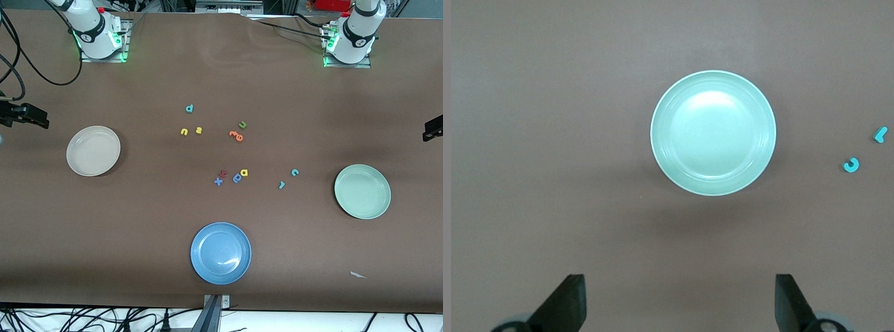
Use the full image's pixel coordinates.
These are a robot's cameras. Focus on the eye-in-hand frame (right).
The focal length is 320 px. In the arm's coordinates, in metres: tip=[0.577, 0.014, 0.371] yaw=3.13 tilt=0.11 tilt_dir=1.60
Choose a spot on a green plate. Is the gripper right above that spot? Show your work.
Green plate: pixel (713, 132)
Spot straight below the gripper: (694, 152)
Gap right in the picture ≈ 0.033 m
Gap up in the picture ≈ 0.032 m
Picture right, in the arm's axes = (cos(yaw), sin(yaw)) = (cos(3.13), sin(3.13)) = (-1.000, 0.012)
Picture up, in the arm's axes = (-sin(yaw), cos(yaw)) = (-0.012, -1.000)
Move = gap right × picture right + gap up × picture up = 0.033 × (-1.000, 0.012) + 0.032 × (-0.012, -1.000) = (-0.033, -0.032) m
Target = tip + move = (0.577, 0.014) + (-0.033, -0.032) = (0.544, -0.018) m
Length of the move = √((-0.033)² + (-0.032)²) = 0.046 m
Lined up (within 0.02 m)? 0.046 ≥ 0.02, so no
